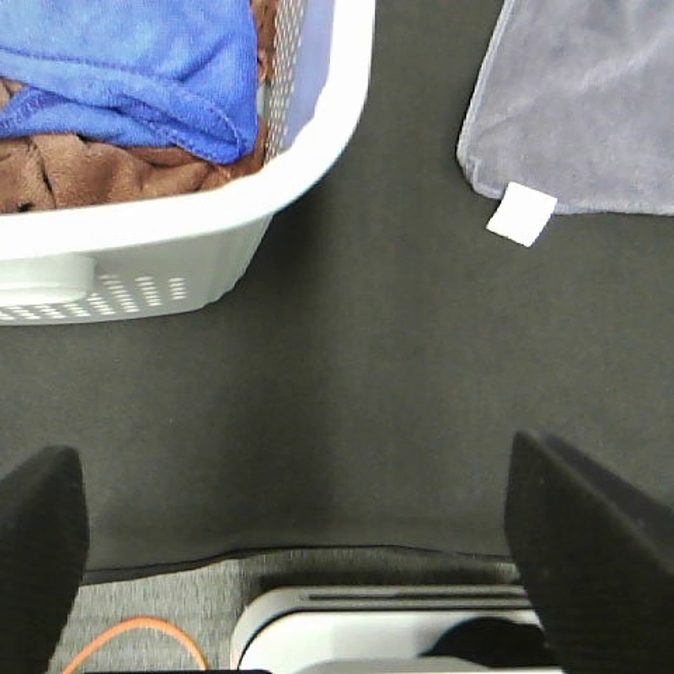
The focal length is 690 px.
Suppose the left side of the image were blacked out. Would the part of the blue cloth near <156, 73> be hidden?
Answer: yes
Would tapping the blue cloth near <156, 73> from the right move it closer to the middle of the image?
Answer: no
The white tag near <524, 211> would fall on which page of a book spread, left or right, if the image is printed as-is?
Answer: right
